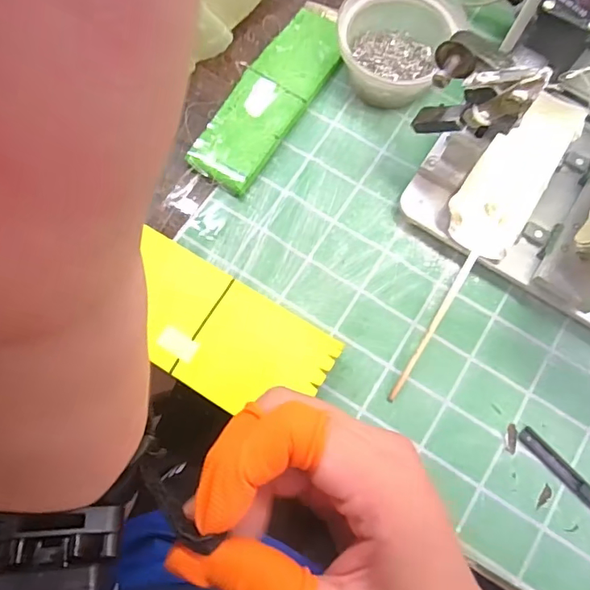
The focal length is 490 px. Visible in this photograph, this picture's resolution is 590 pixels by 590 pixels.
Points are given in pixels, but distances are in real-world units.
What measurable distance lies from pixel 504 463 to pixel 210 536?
25.8 centimetres

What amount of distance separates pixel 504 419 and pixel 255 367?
0.601 ft

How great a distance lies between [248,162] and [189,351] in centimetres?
16.2

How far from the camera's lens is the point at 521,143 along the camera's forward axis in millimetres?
376

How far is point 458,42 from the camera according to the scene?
0.282m

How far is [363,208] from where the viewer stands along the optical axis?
0.398m

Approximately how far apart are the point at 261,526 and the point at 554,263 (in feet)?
0.902

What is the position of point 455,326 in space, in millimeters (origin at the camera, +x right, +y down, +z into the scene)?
(122, 24, 371)

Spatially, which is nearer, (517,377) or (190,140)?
(517,377)

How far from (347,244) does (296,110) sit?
123 mm

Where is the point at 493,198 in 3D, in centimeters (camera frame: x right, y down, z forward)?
(14.9, -7.3, 37.1)

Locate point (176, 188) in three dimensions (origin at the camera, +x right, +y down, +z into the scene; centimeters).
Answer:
(-9.7, -8.8, 39.6)

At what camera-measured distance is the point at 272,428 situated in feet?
0.540

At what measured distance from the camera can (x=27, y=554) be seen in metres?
0.143

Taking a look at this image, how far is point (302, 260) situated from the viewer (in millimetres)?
383

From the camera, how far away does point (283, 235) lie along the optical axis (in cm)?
38.7

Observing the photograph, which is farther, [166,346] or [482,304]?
[482,304]

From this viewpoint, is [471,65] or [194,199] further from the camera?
[194,199]

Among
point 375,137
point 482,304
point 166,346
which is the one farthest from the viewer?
point 375,137

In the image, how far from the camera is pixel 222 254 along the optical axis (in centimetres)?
38.3

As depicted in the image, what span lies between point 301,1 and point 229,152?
0.179 metres

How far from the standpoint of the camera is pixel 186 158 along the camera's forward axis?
0.395 m

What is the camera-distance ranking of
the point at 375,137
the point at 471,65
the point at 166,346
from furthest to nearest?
the point at 375,137 → the point at 166,346 → the point at 471,65
